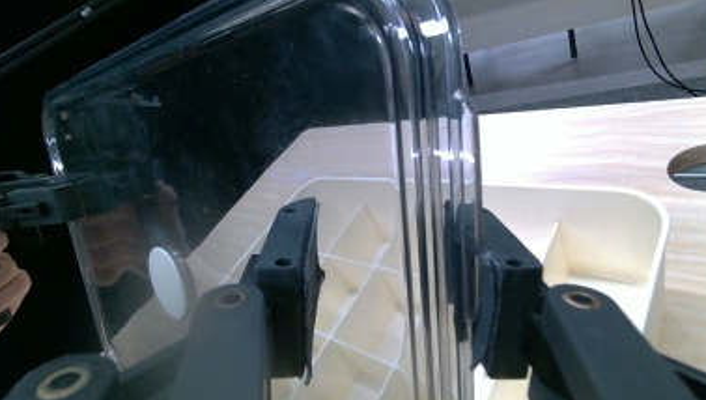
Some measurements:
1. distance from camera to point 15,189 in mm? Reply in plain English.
Its depth is about 275 mm.
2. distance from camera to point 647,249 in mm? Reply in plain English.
Its depth is about 234 mm.
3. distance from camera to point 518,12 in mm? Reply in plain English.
Its depth is about 1338 mm.
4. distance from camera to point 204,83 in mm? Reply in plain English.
Its depth is about 181 mm.
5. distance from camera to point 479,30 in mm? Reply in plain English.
Its depth is about 1433 mm.
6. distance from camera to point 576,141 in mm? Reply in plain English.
Its depth is about 374 mm.
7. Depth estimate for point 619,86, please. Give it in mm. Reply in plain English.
1349 mm or so.
